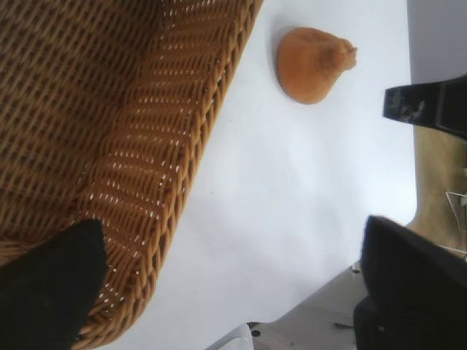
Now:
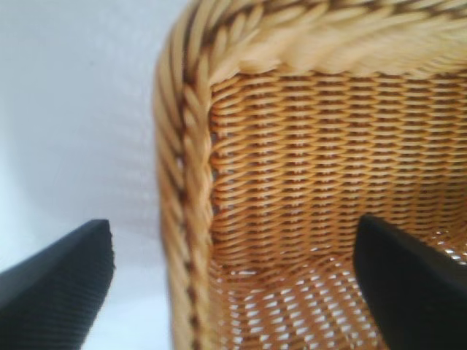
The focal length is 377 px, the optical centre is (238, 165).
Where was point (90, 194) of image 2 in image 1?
out of view
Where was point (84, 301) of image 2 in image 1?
on the gripper
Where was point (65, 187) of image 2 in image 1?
out of view
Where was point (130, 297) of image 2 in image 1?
out of view
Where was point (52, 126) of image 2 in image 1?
out of view
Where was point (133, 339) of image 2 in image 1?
out of view
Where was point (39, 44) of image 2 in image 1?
out of view
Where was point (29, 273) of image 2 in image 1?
on the gripper
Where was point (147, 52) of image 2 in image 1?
out of view
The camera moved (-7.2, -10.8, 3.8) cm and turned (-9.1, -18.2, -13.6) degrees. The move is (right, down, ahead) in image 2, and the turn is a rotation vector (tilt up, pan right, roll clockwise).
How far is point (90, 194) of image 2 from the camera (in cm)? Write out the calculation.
Match in image 1: out of view, so can't triangulate
Depth ≈ 19.7 cm
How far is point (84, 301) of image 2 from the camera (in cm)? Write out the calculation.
Match in image 1: it moves with the camera, so can't triangulate
Depth ≈ 10.3 cm
